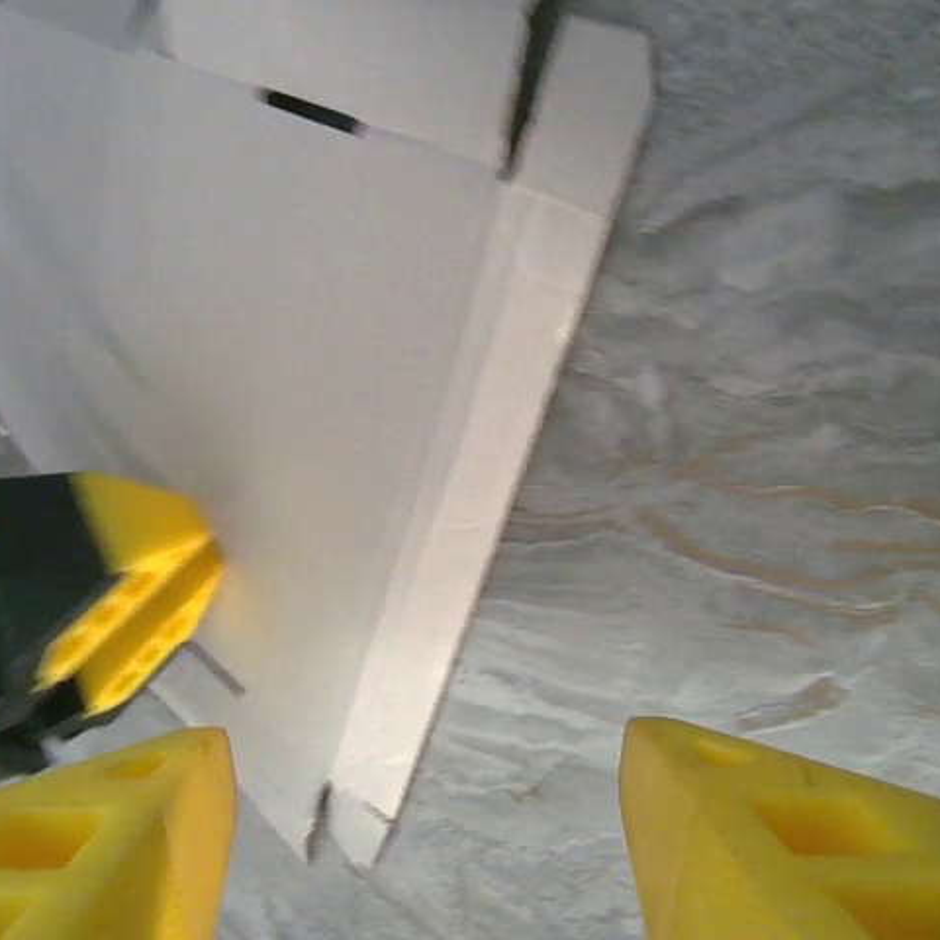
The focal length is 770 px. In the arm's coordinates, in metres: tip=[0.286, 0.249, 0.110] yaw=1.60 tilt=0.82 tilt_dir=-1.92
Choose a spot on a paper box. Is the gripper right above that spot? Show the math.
Paper box: at (284, 302)
Going straight down, the gripper lands at: (743, 582)
Offset right in the image ≈ -0.143 m
Offset up in the image ≈ 0.063 m
Image right, in the arm's axes = (cos(yaw), sin(yaw)) = (cos(1.60), sin(1.60)) = (-0.029, 1.000)
Image up, in the arm's axes = (-sin(yaw), cos(yaw)) = (-1.000, -0.029)
Move = offset right × image right + offset up × image up = -0.143 × (-0.029, 1.000) + 0.063 × (-1.000, -0.029) = (-0.059, -0.145) m
Goal = tip + move = (0.286, 0.249) + (-0.059, -0.145) = (0.227, 0.104) m
Distance to move = √((-0.059)² + (-0.145)²) = 0.157 m
Lined up (within 0.02 m)? 0.157 ≥ 0.02, so no
